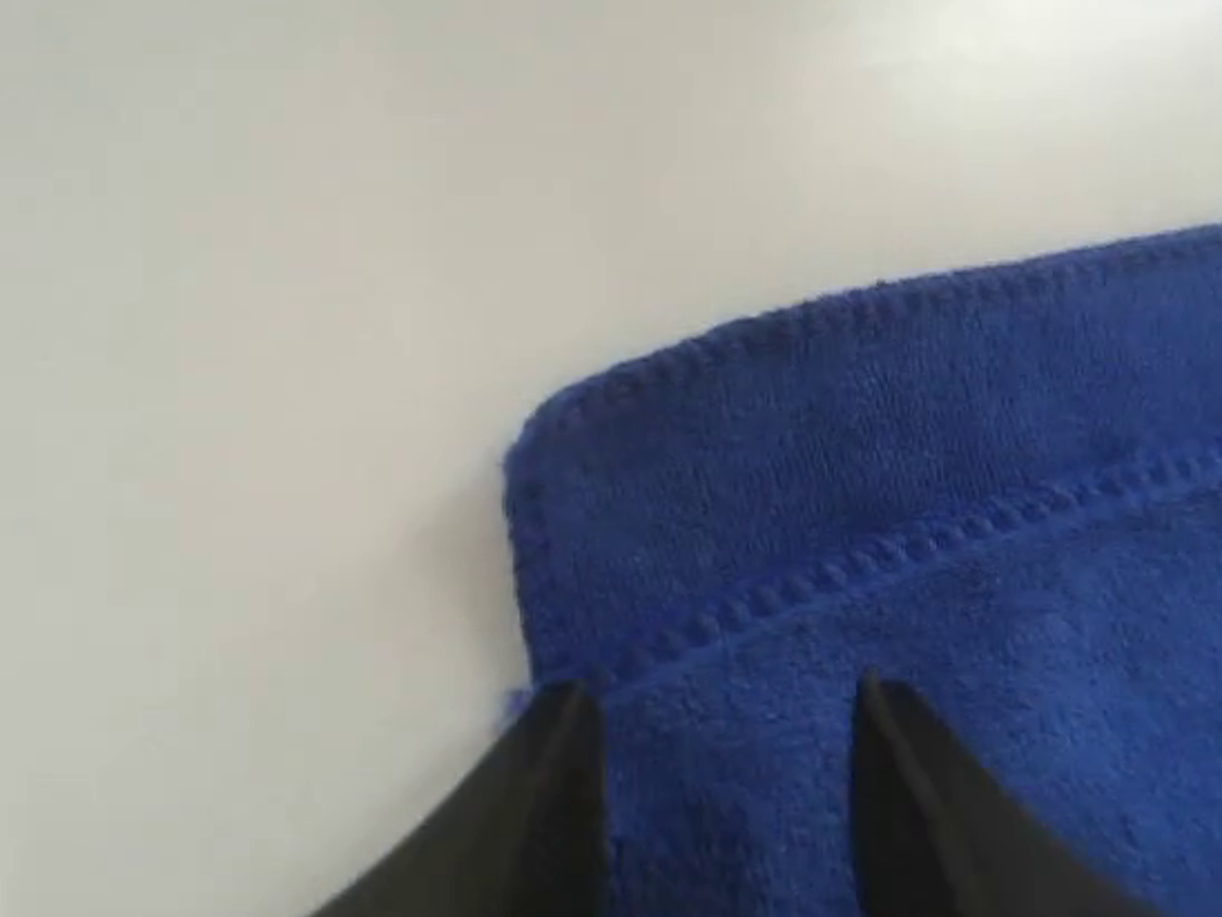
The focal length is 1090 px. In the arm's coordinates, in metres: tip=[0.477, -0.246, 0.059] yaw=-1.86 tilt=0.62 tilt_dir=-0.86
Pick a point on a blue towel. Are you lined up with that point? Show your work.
Blue towel: pixel (1087, 494)
Spot straight below the gripper: (657, 741)
Offset right in the picture ≈ 0.072 m
Offset up in the picture ≈ 0.036 m
Picture right, in the arm's axes = (cos(yaw), sin(yaw)) = (cos(-1.86), sin(-1.86)) = (-0.285, -0.958)
Picture up, in the arm's axes = (-sin(yaw), cos(yaw)) = (0.958, -0.285)
Move = offset right × picture right + offset up × picture up = 0.072 × (-0.285, -0.958) + 0.036 × (0.958, -0.285) = (0.014, -0.079) m
Goal = tip + move = (0.477, -0.246) + (0.014, -0.079) = (0.491, -0.325) m
Length of the move = √(0.014² + (-0.079)²) = 0.080 m
Lined up (within 0.02 m)? 0.080 ≥ 0.02, so no
